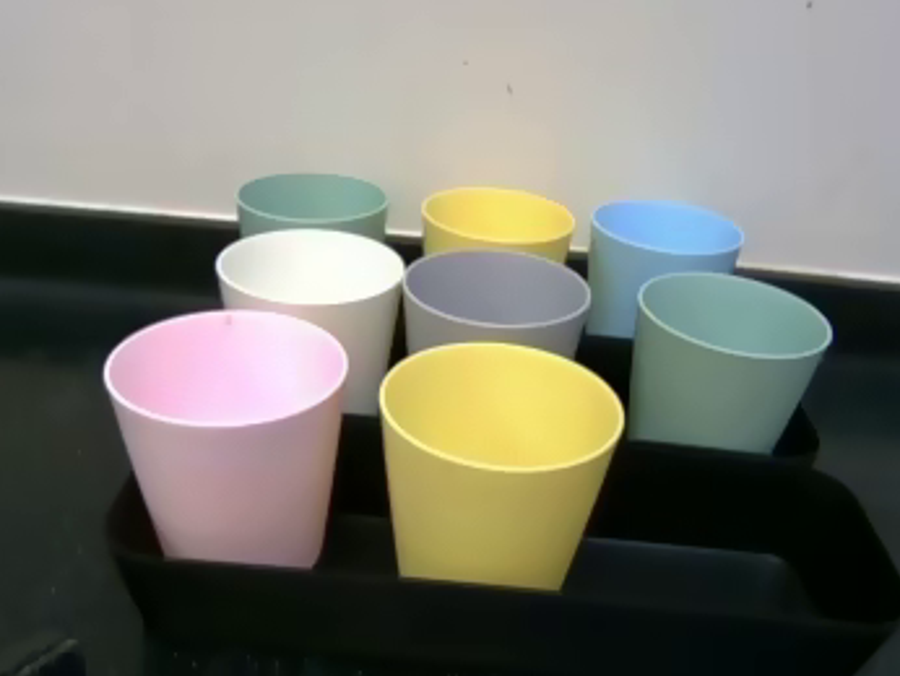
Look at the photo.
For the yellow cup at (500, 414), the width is 6.5 centimetres.
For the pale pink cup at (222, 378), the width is 6.5 centimetres.
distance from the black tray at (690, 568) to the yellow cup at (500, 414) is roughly 10.8 centimetres
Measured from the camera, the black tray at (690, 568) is 33.7 centimetres away.
